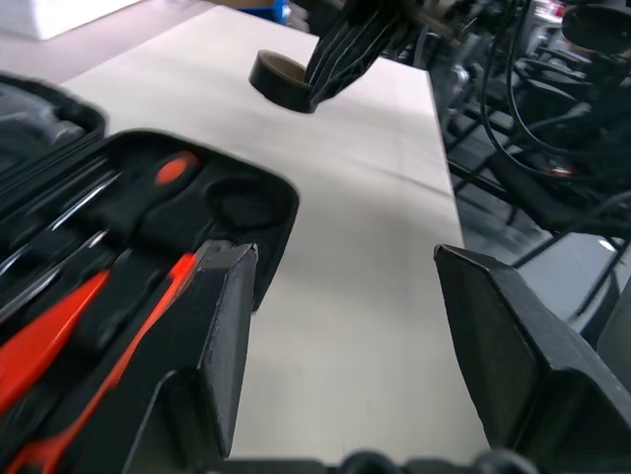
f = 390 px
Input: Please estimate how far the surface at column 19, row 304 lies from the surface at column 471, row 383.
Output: about 17.4 centimetres
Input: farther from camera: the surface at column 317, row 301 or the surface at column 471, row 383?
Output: the surface at column 317, row 301
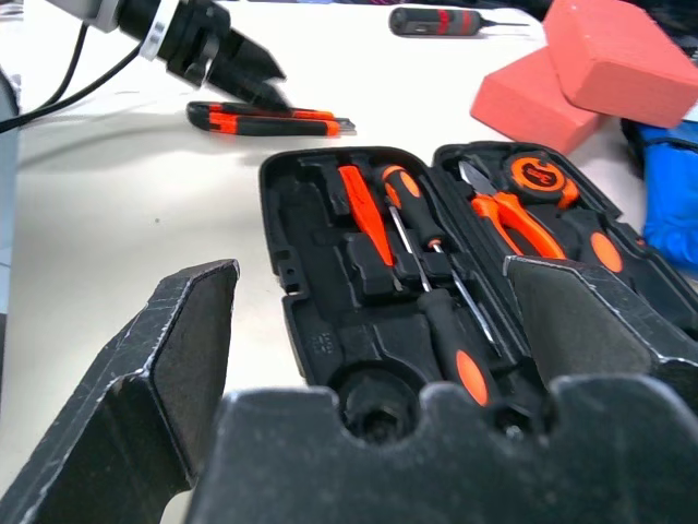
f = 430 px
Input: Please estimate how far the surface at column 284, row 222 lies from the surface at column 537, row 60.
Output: about 36.1 centimetres
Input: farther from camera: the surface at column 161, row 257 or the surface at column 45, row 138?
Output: the surface at column 45, row 138
